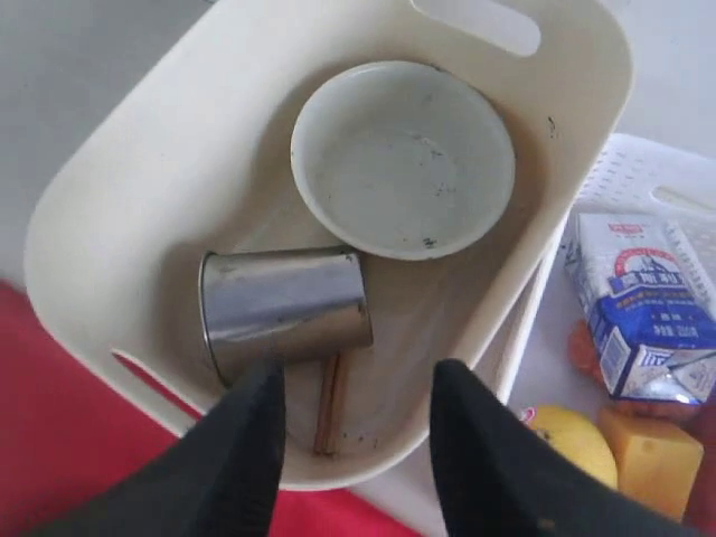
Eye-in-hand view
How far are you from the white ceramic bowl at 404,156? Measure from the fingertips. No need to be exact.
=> Around 26cm
